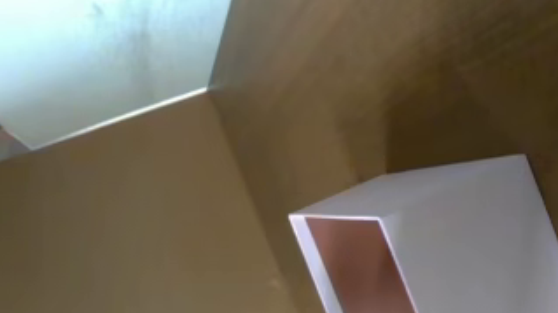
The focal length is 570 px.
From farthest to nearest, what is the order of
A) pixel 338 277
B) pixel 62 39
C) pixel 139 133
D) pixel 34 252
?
pixel 139 133, pixel 34 252, pixel 62 39, pixel 338 277

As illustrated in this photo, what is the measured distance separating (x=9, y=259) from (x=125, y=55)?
0.430 metres

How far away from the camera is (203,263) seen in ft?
3.358

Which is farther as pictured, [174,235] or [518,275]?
[174,235]

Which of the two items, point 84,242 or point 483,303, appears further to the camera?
point 84,242

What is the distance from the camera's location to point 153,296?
99.5 cm

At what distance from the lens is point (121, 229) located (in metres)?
1.010

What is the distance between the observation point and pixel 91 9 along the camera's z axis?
0.639m

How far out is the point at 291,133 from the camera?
70.5cm

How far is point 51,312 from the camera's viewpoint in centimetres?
96.1

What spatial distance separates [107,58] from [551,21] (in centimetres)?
65.2

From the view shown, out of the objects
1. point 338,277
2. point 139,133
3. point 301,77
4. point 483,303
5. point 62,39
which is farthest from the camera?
point 139,133

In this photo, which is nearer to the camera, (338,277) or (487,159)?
(487,159)

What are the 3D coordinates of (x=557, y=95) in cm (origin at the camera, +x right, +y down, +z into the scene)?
(13.3, -2.9, 26.8)

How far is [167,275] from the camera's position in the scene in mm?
1007

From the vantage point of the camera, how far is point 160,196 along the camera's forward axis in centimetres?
103.6

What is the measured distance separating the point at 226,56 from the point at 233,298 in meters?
0.430

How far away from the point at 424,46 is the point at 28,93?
62.2 cm

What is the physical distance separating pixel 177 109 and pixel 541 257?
2.941 ft

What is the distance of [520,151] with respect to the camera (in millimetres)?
308

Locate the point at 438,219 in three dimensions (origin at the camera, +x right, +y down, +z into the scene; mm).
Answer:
(79, 31, 278)

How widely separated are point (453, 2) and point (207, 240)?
31.11 inches

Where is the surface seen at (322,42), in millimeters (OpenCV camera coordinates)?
(40, -103, 513)
